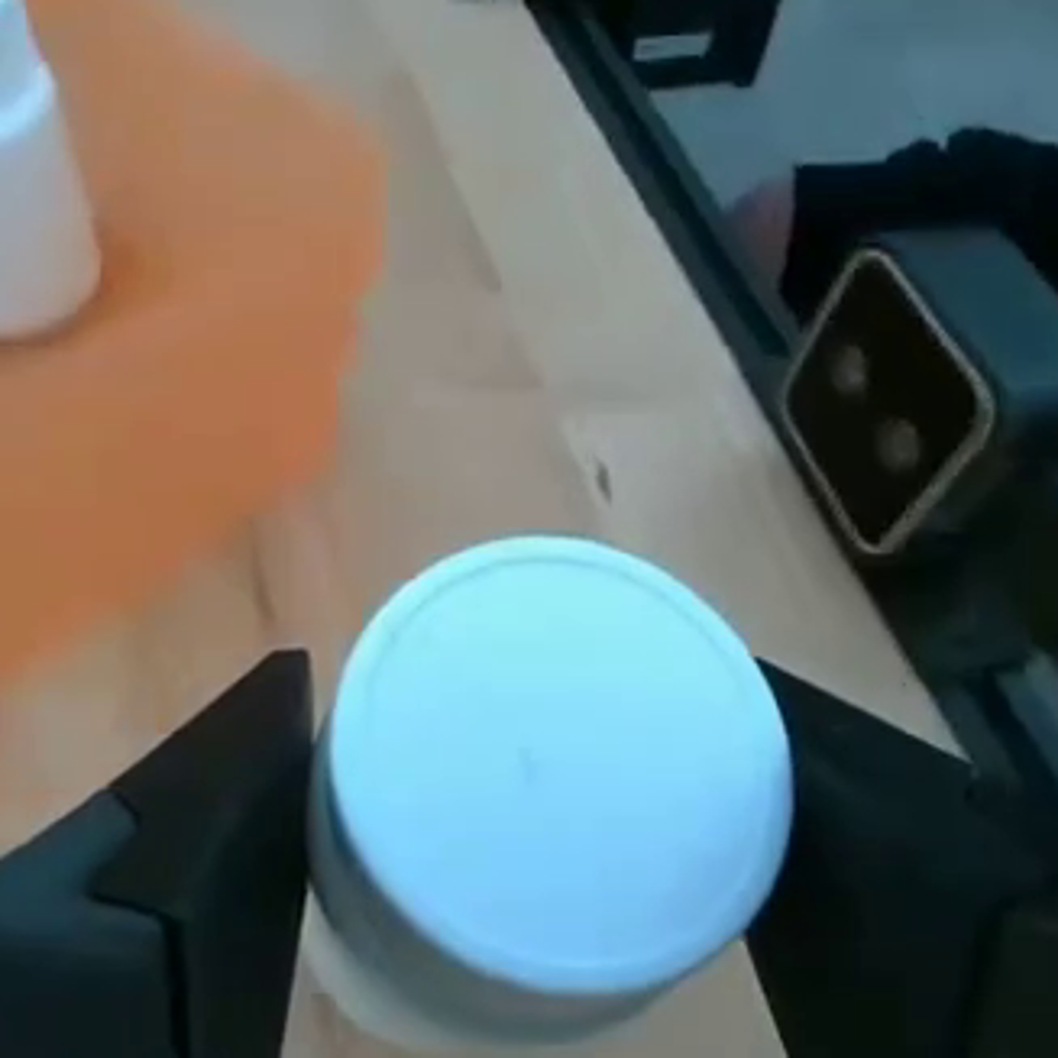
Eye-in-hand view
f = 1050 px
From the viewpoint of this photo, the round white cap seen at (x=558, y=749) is 75 mm away.
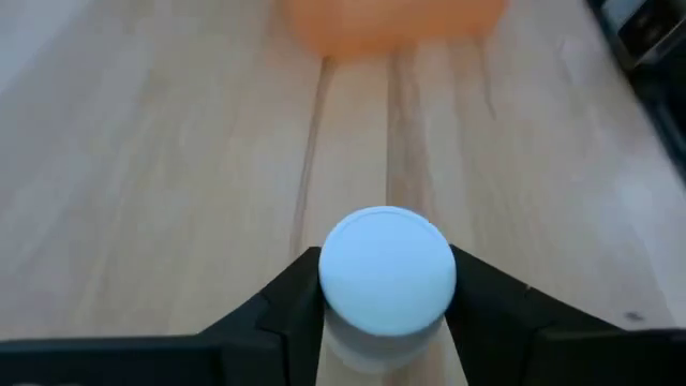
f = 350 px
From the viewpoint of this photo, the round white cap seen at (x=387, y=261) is 89 mm away.
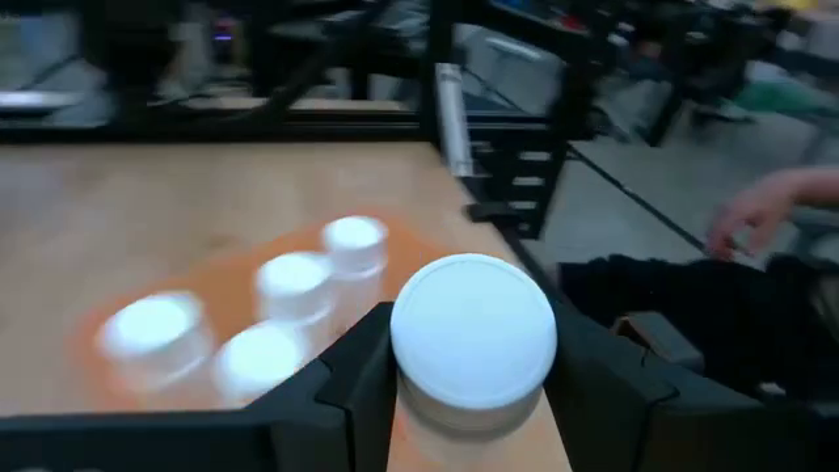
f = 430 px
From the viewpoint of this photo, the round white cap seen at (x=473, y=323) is 92 mm away.
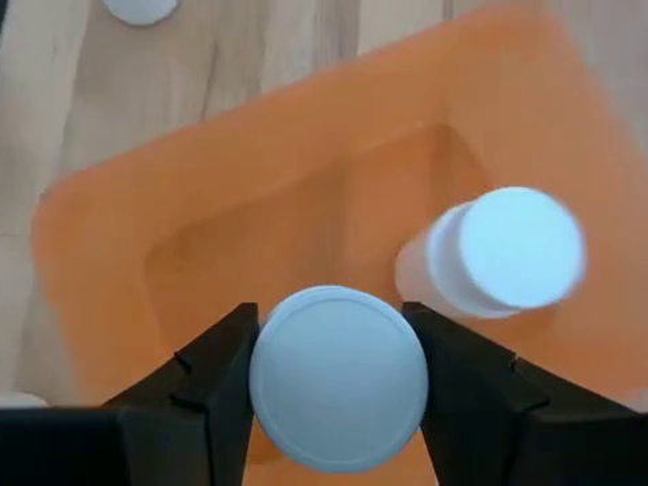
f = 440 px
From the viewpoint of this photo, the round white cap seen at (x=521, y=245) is 126 mm away.
